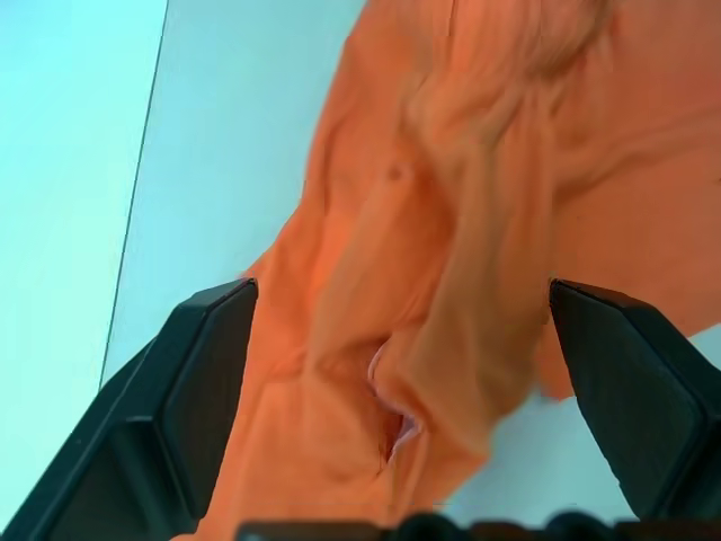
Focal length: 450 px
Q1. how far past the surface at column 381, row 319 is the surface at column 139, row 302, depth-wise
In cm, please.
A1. 12.3 cm

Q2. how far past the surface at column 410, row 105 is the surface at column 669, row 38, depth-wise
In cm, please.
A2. 7.3 cm

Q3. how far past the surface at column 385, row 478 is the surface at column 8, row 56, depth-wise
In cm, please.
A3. 25.0 cm

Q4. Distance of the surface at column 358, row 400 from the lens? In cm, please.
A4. 15.4 cm

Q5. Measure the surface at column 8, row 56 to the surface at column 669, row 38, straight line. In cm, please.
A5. 52.2 cm

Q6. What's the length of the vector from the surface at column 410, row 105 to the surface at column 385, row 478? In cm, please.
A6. 12.7 cm

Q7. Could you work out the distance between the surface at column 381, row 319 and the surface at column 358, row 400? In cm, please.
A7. 3.0 cm

